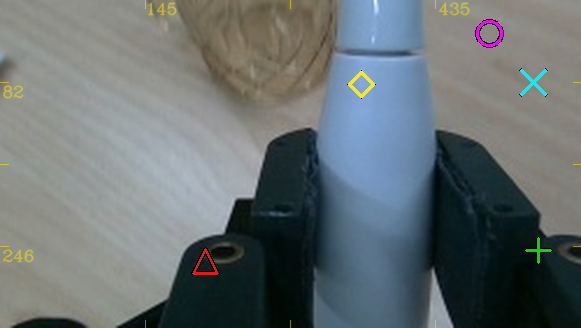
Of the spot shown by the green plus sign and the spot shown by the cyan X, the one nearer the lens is the spot shown by the green plus sign.
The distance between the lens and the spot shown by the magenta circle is 259 mm.
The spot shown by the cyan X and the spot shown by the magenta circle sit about 36 mm from each other.
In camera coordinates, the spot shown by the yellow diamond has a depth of 87 mm.
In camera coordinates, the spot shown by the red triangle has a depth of 71 mm.
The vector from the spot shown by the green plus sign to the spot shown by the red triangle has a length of 47 mm.
